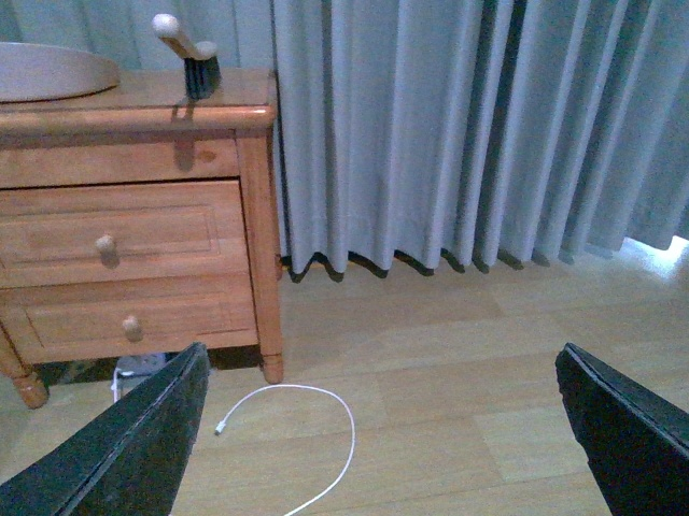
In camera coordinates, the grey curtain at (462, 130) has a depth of 0.903 metres.
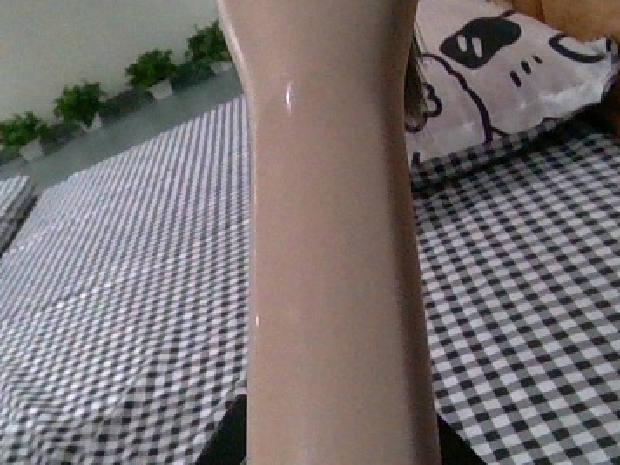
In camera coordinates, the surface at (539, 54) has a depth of 0.778 metres.
